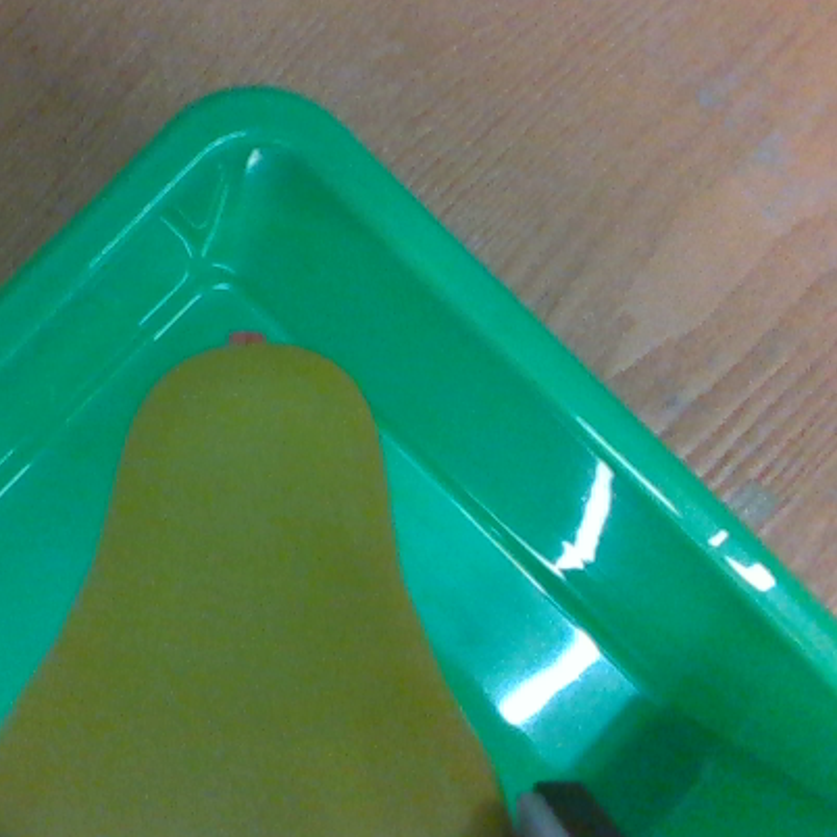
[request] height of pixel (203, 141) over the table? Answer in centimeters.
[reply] Roughly 13.1 centimeters.
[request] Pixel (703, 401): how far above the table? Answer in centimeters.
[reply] Roughly 0.0 centimeters.
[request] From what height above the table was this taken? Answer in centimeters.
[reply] Roughly 38.9 centimeters.
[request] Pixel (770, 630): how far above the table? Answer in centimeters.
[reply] Roughly 12.2 centimeters.
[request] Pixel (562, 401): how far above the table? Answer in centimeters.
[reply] Roughly 13.1 centimeters.
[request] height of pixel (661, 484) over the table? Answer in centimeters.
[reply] Roughly 13.1 centimeters.
